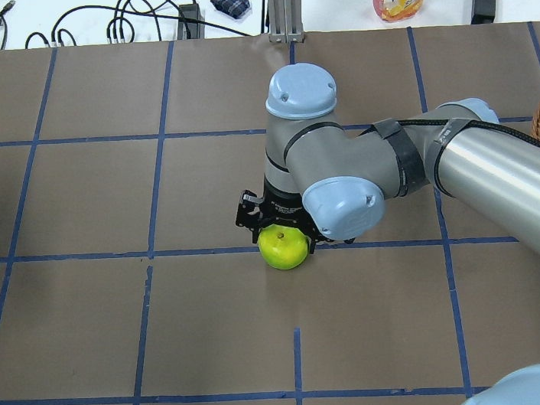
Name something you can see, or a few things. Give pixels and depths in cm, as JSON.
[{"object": "orange juice bottle", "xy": [394, 1], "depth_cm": 114.6}, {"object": "aluminium frame post", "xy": [284, 9], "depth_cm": 99.6}]
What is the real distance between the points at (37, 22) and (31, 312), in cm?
75.0
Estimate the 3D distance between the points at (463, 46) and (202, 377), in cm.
79.5
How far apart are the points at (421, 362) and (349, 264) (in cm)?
18.7
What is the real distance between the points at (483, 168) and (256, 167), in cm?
53.9
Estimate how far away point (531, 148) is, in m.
0.454
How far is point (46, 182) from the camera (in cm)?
96.5
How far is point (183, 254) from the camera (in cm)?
89.4
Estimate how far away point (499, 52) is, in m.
1.035
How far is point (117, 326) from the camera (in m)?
0.846
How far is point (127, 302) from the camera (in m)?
0.865
